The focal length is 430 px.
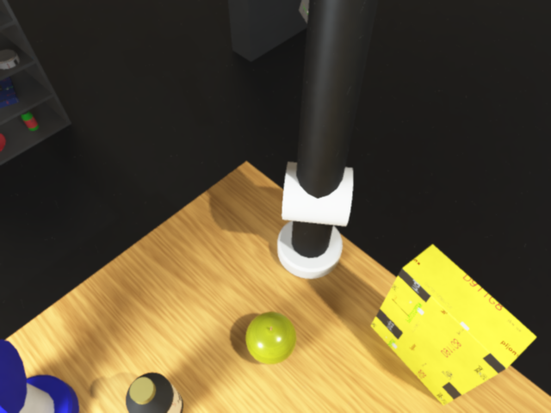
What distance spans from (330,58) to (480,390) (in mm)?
559

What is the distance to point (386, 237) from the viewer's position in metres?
1.633

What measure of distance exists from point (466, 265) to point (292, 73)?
125.3 cm

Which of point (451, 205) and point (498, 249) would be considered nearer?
point (498, 249)

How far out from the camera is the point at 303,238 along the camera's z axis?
2.339 ft

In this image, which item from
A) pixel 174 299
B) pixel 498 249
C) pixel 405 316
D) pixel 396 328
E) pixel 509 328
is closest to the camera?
pixel 509 328

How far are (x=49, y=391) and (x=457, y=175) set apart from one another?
5.465 ft

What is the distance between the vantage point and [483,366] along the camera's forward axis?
51.2 cm

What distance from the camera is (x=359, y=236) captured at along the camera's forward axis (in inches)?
64.37

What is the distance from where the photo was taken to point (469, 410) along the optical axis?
0.651m

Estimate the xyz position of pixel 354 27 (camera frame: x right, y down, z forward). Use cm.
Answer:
(7.8, -17.6, 42.1)

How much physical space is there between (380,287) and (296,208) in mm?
255

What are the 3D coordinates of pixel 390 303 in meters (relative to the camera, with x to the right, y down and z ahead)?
(0.168, 0.142, 0.625)

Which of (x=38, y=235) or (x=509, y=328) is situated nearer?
(x=509, y=328)

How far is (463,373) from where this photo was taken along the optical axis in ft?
1.832

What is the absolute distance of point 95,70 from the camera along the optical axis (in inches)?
86.42

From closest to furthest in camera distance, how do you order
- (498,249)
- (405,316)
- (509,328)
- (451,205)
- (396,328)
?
(509,328), (405,316), (396,328), (498,249), (451,205)

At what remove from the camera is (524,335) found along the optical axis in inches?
19.68

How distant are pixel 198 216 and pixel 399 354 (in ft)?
1.469

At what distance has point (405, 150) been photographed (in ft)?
6.203

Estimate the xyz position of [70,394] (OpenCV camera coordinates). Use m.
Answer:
(-0.303, 0.278, 0.632)

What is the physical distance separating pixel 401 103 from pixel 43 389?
1883 mm

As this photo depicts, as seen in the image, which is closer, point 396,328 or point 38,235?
point 396,328
